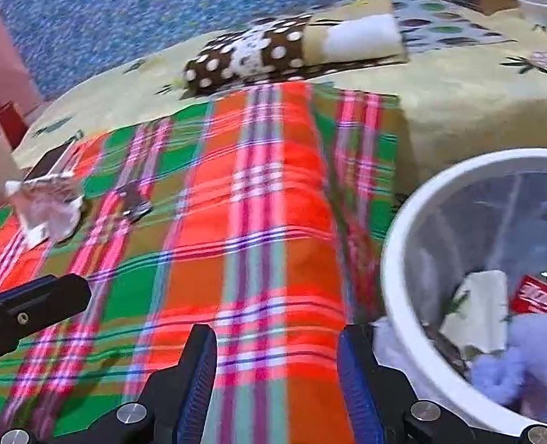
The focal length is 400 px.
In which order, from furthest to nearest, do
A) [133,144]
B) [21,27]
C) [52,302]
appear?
[21,27]
[133,144]
[52,302]

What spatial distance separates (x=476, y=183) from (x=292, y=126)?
0.203 metres

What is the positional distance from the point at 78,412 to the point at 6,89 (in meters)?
1.737

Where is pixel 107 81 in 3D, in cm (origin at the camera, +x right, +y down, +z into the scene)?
(-59.7, -51.1, 128.7)

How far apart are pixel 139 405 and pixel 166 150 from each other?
39.1cm

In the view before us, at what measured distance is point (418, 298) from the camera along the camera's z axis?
25.2cm

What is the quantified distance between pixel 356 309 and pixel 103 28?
1521mm

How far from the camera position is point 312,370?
7.38 inches

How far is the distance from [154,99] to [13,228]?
0.631 m

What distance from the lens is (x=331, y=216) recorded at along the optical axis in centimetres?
30.6

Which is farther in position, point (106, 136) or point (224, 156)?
point (106, 136)

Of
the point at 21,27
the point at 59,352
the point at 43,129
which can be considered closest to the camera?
the point at 59,352

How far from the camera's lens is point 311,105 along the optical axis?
517 mm

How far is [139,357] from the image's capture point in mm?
219

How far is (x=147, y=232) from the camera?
0.321 meters

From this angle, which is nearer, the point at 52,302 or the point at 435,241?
the point at 52,302

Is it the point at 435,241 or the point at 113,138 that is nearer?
the point at 435,241

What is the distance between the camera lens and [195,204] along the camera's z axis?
1.079 feet

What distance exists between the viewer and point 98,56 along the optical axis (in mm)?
1389

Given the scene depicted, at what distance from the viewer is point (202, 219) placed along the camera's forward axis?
1.022 feet

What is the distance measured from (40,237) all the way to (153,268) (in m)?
0.186

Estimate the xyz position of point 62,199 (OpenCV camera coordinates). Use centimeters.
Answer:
(-22.3, -2.6, 37.9)

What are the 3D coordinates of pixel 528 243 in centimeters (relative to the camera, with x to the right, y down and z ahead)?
(22.3, 1.7, 29.7)
